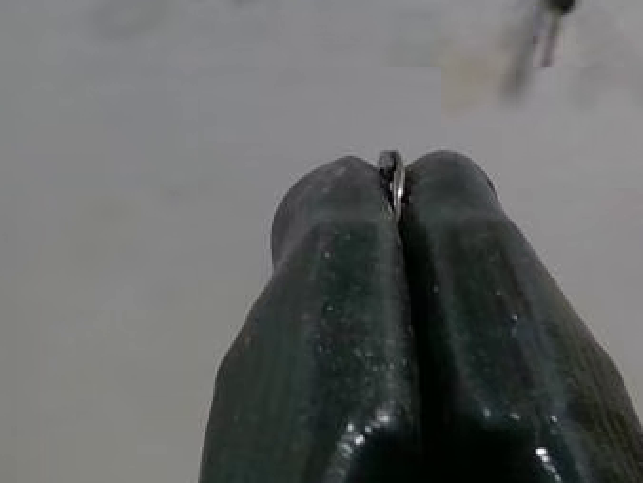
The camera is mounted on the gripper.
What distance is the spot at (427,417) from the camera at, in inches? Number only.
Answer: 2.5
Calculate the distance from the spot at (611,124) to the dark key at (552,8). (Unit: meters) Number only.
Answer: 0.109
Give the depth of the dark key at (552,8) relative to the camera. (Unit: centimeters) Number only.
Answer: 58.6
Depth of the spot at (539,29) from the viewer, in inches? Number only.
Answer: 23.5
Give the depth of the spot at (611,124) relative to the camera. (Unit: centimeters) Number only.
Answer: 62.3
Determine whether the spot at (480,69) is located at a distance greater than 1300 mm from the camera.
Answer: No.
